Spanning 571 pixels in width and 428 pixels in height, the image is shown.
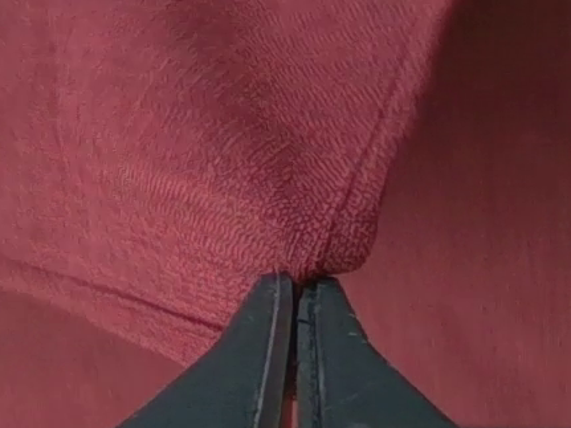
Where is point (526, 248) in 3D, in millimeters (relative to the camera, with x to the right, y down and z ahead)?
(74, 10, 262)

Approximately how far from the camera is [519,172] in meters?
0.260

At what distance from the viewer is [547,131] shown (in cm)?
25.6

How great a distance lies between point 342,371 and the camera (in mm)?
98

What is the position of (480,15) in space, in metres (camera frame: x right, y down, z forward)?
(0.059, -0.060, 0.257)

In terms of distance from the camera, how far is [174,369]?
31.6 cm

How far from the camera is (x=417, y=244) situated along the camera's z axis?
10.67 inches

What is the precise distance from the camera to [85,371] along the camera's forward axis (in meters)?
0.334

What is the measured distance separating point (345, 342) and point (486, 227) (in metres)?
0.167

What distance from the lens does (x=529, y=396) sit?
0.263 metres

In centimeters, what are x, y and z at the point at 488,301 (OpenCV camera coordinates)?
(6.3, 2.7, 26.7)

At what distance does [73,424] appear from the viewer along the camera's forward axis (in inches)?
13.27

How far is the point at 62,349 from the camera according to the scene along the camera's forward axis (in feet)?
1.109
